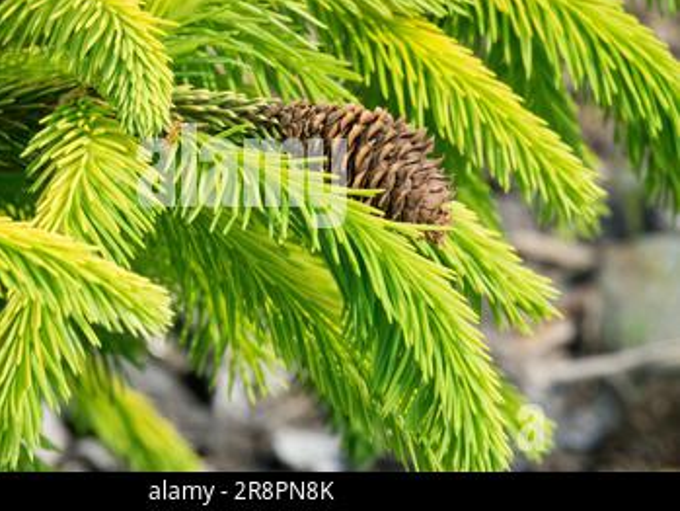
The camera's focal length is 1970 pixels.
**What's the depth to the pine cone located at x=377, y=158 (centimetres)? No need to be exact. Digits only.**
60

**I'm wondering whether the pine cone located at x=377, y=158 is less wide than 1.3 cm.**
no

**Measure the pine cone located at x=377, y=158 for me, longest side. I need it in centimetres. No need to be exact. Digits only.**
6

